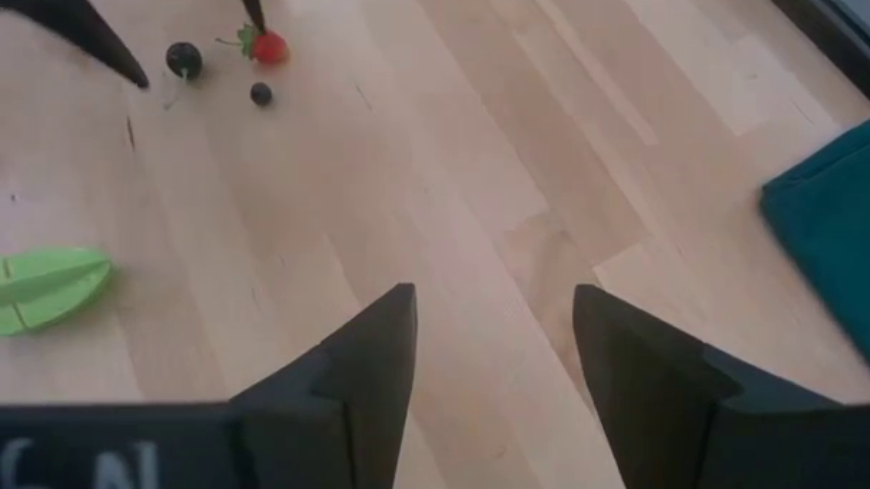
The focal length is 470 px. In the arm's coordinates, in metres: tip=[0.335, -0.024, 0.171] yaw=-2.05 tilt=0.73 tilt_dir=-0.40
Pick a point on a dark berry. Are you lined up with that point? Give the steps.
Dark berry: at (182, 56)
Where the gripper would land if it went straight down: (497, 377)
Offset right in the image ≈ -0.225 m
Offset up in the image ≈ 0.220 m
Image right, in the arm's axes = (cos(yaw), sin(yaw)) = (cos(-2.05), sin(-2.05)) = (-0.461, -0.887)
Image up, in the arm's axes = (-sin(yaw), cos(yaw)) = (0.887, -0.461)
Move = offset right × image right + offset up × image up = -0.225 × (-0.461, -0.887) + 0.220 × (0.887, -0.461) = (0.299, 0.098) m
Goal = tip + move = (0.335, -0.024) + (0.299, 0.098) = (0.634, 0.074) m
Distance to move = √(0.299² + 0.098²) = 0.315 m
Lined up (within 0.02 m)? 0.315 ≥ 0.02, so no
